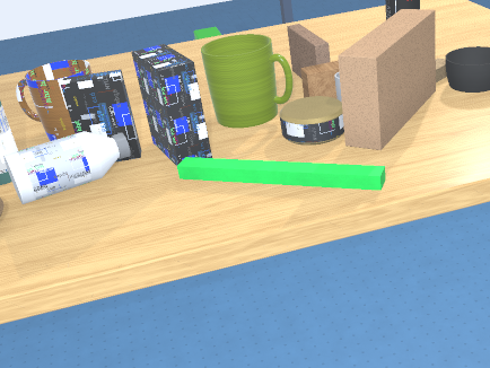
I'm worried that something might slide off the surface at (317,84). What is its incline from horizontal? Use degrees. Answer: ~90°
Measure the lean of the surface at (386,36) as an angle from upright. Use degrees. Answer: ~90°
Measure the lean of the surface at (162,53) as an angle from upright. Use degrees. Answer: ~90°
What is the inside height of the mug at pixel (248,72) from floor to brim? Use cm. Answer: ~9.9 centimetres
